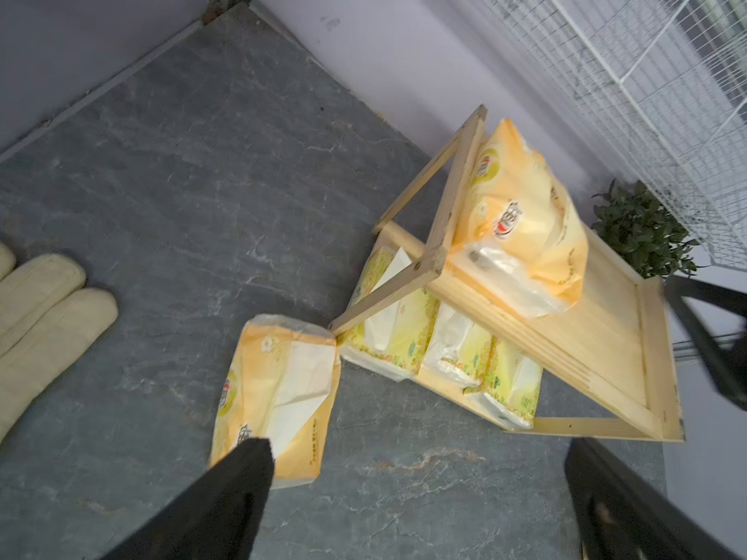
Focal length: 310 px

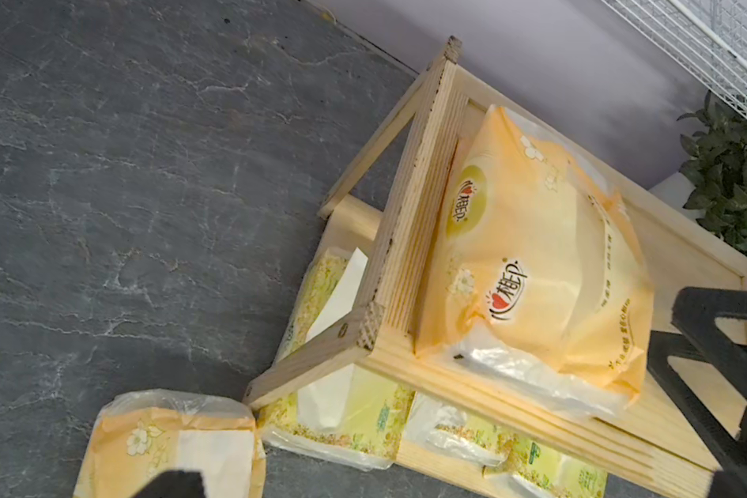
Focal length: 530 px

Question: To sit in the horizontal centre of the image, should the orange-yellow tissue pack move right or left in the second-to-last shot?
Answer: left

